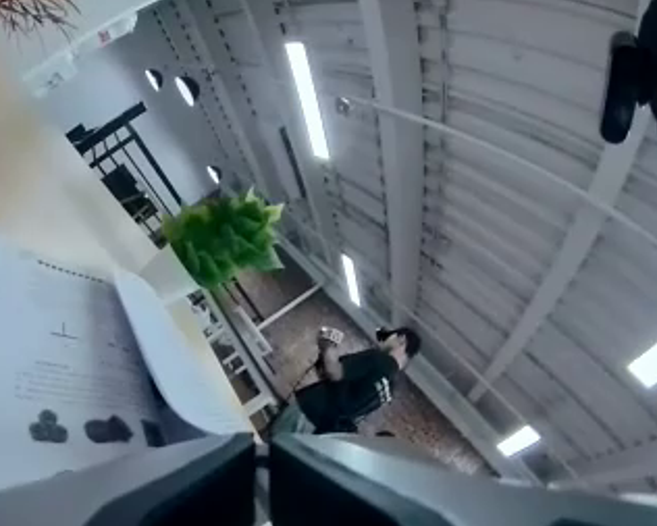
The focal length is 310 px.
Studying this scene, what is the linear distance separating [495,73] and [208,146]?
439.8 cm

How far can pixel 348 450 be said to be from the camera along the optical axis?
0.308 ft

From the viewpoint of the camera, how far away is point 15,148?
30.3cm

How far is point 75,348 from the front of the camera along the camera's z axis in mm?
167

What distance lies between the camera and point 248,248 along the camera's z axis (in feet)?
1.767

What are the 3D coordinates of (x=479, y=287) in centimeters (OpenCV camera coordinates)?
(159.9, 25.0, 325.8)

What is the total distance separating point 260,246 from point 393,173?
247.9 centimetres

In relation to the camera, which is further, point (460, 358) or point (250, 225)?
point (460, 358)

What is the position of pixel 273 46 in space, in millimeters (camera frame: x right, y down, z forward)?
(-544, -2482, 3180)

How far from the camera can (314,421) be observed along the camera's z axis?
1473mm

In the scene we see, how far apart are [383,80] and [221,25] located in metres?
3.265

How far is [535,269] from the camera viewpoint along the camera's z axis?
99.66 inches

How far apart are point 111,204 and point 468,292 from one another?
11.460 ft

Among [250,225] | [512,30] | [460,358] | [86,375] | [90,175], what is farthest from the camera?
[460,358]

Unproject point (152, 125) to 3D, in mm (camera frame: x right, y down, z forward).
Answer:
(-2715, -2251, 4303)

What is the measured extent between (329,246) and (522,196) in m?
2.892

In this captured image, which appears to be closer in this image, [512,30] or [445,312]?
[512,30]

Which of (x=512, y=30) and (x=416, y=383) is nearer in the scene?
(x=512, y=30)

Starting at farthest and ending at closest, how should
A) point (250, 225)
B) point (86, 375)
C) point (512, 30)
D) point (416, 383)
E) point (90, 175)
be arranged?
1. point (416, 383)
2. point (512, 30)
3. point (90, 175)
4. point (250, 225)
5. point (86, 375)

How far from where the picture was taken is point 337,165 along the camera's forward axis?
13.197ft

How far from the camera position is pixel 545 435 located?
331.5 centimetres

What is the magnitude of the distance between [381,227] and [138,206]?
2.857 m

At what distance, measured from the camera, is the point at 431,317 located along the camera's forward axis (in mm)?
4337
